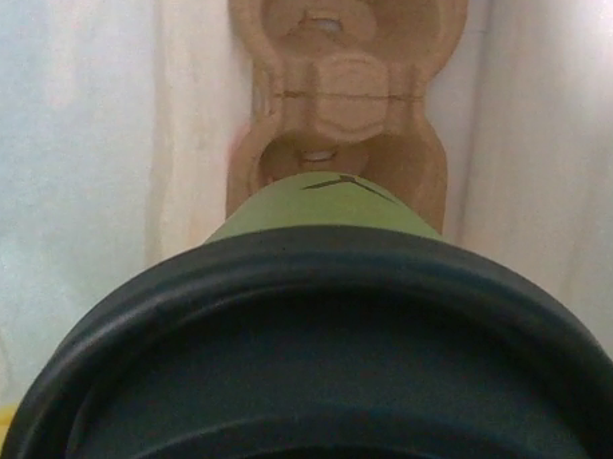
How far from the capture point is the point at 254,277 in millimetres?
60

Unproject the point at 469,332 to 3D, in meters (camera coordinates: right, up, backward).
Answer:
(0.020, -0.013, -0.064)

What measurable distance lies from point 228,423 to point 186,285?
0.017 meters

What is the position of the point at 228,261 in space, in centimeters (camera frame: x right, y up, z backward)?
(-0.9, -0.4, -6.1)

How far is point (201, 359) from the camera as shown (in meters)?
0.059

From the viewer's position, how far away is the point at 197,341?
0.062 metres

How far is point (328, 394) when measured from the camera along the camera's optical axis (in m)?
0.052

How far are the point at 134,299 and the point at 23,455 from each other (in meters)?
0.030

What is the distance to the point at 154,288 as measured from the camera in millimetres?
62

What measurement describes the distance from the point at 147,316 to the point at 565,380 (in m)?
0.052

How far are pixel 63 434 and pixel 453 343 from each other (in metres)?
0.050

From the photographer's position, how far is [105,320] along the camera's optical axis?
0.062 meters

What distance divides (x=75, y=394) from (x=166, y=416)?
17 millimetres

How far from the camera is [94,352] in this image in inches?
2.44

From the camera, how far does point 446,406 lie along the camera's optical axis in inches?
2.08

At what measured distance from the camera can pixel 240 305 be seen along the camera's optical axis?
0.063 m

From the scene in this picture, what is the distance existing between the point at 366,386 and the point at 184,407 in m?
0.019

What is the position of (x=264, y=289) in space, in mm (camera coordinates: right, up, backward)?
(-5, -7, -60)
